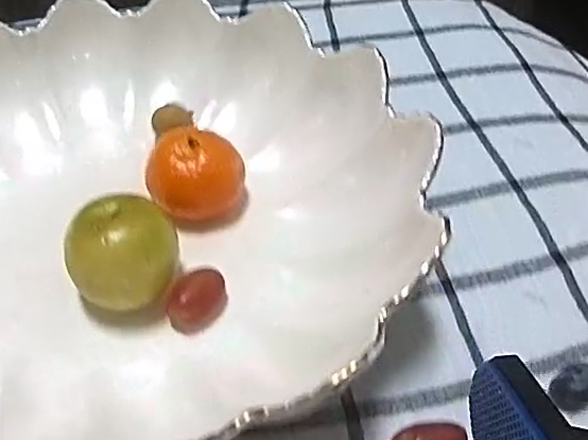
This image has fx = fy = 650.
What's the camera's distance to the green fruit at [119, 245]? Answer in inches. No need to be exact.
Close to 10 inches.
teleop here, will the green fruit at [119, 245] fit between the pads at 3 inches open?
yes
